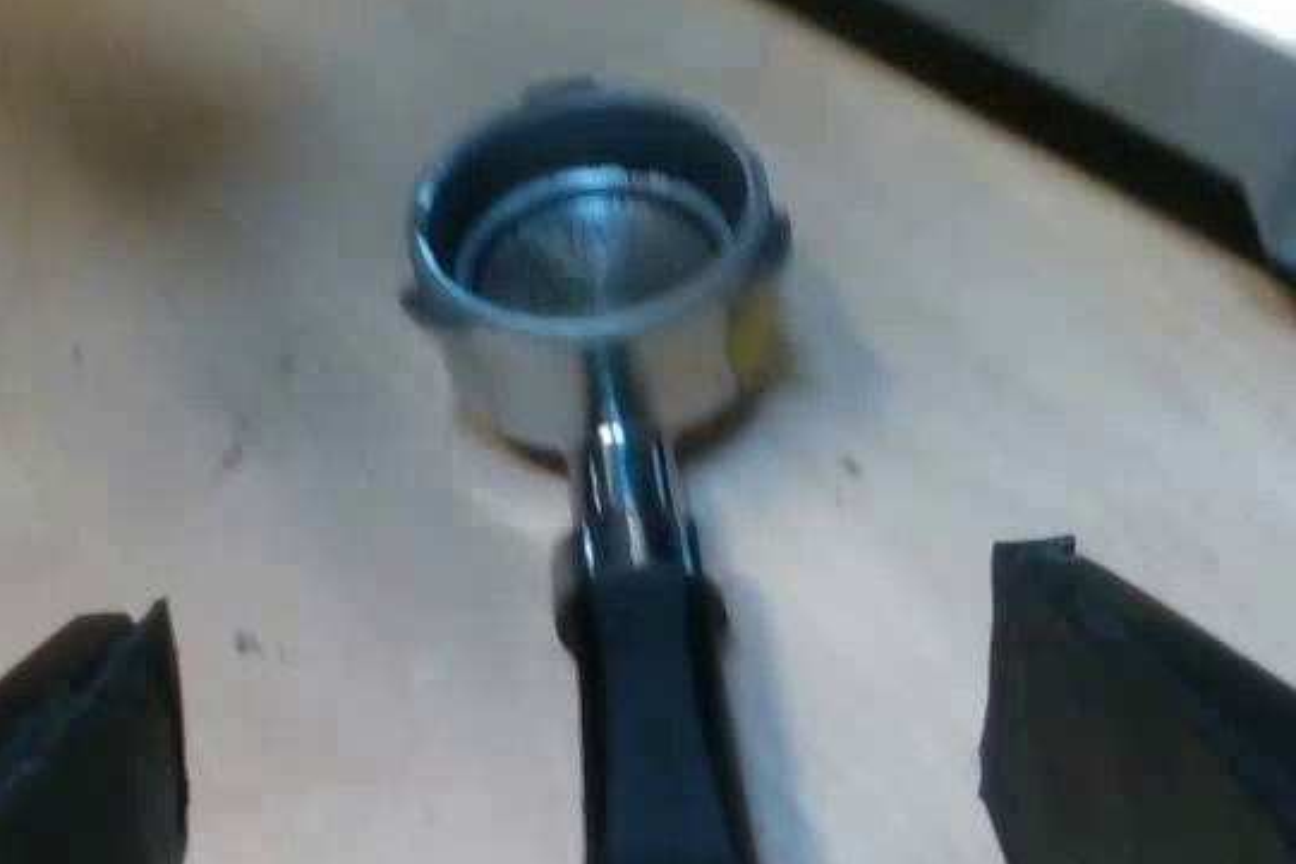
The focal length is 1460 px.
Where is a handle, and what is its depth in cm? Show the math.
Position in the image: (669, 848)
Edge pixels: (583, 746), (729, 735)
Size in the image = √((729 − 583)² + (746 − 735)²) = 146 px
Real size ≈ 2.0 cm
Distance = focal length × real size ÷ size in the image = 1460 × 2.0 ÷ 146 = 20.0 cm
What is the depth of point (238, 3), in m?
0.34
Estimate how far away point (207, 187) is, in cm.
30.6
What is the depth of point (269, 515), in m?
0.26
